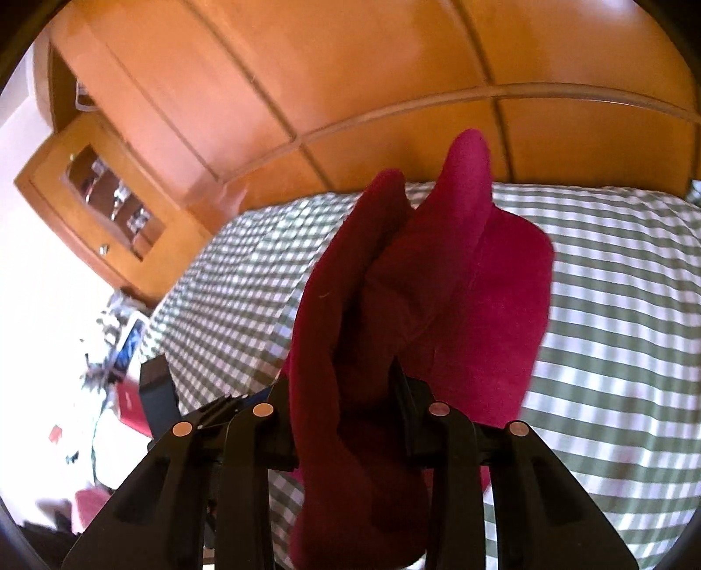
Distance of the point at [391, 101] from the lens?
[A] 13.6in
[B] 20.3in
A
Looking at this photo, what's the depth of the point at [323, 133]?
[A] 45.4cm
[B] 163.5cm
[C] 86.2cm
A
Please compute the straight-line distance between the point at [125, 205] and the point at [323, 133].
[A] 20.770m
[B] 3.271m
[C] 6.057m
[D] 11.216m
B
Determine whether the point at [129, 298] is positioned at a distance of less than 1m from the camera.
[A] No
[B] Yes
A
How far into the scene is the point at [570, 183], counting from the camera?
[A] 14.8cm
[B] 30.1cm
B
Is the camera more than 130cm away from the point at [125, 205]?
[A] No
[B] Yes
B
